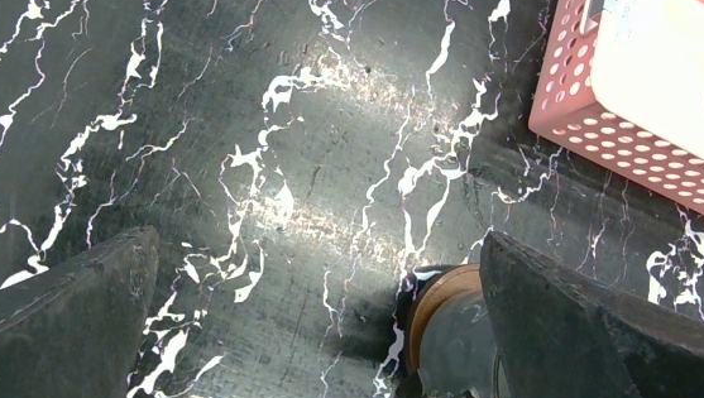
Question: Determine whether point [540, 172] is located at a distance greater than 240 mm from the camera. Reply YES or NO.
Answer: YES

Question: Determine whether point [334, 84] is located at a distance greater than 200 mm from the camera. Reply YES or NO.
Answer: YES

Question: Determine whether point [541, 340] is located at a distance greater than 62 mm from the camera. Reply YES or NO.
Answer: YES

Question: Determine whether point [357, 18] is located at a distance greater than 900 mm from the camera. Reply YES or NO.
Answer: NO

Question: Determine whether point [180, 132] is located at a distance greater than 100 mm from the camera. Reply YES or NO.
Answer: YES

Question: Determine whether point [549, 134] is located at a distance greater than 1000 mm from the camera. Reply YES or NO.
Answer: NO

